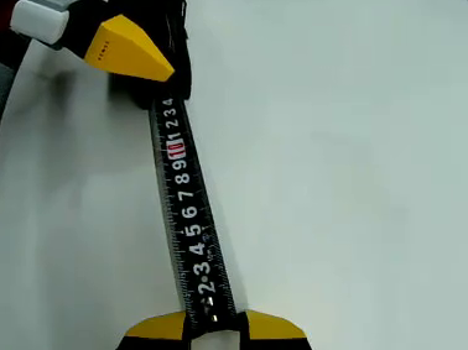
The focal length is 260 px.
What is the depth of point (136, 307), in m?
0.130
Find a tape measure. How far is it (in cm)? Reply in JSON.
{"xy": [201, 270], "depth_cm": 11.7}
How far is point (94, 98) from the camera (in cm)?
19.1
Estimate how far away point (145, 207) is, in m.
0.153
